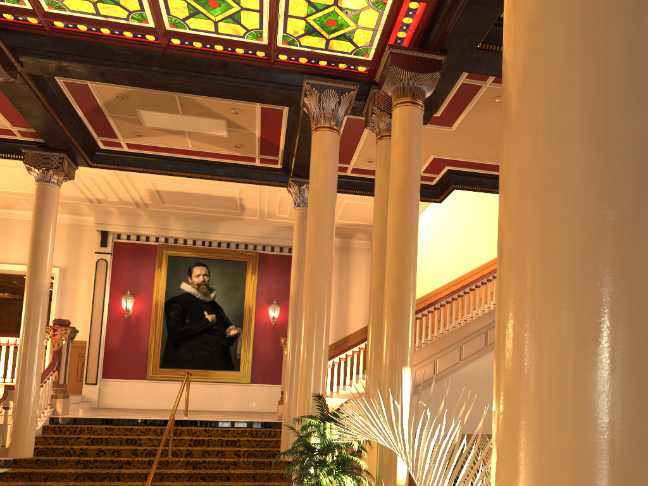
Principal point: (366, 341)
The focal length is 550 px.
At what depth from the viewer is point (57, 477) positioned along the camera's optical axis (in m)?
8.41

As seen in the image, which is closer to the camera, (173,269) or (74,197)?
(74,197)

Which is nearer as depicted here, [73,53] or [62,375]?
[73,53]

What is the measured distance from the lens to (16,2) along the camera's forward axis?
5879mm

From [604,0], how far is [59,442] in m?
10.2

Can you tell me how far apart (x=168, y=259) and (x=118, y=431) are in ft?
18.8

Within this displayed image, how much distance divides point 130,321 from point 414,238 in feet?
33.2

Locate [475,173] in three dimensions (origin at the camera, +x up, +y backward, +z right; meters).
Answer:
(3.04, -10.00, 1.93)

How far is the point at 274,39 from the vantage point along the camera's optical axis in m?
6.30

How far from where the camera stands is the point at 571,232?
39.2 inches

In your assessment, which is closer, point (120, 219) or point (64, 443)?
point (64, 443)

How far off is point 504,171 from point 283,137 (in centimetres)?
836

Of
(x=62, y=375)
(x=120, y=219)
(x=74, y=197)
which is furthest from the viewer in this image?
(x=120, y=219)

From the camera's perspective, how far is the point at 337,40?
6335 mm

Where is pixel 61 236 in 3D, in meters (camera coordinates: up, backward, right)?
(2.63, -13.82, -7.72)

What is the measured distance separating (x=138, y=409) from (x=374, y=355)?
863cm

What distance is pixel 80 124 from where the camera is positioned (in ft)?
28.1

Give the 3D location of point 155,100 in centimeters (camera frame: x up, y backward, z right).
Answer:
(343, -785, -307)

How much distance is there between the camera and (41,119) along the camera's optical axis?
789 centimetres

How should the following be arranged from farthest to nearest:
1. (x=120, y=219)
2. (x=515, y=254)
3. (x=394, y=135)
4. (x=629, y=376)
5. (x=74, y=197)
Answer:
(x=120, y=219)
(x=74, y=197)
(x=394, y=135)
(x=515, y=254)
(x=629, y=376)

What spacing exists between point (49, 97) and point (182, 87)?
85.2 inches

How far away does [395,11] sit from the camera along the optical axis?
5.73 metres

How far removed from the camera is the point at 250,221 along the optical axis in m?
13.9
